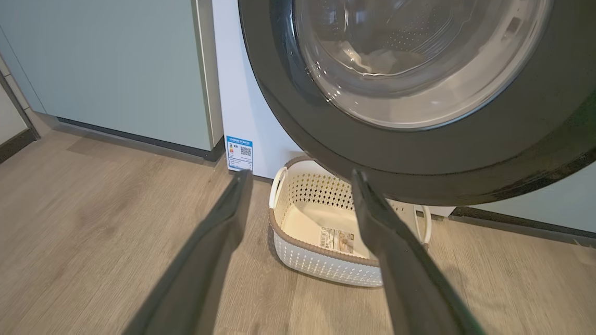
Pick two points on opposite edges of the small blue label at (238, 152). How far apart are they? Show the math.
True size ≈ 7.1 cm
Edge pixels: (226, 153), (252, 152)
Size in the image = √((252 − 226)² + (153 − 152)²) = 26 px
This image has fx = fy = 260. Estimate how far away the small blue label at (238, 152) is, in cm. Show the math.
Depth = focal length × true size / size in the image = 260 × 7.1 / 26 = 71.0 cm
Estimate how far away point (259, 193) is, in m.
0.690
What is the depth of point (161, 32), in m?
0.485
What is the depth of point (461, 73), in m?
0.433
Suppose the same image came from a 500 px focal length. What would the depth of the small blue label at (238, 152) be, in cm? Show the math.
Depth = focal length × true size / size in the image = 500 × 7.1 / 26 = 136.5 cm
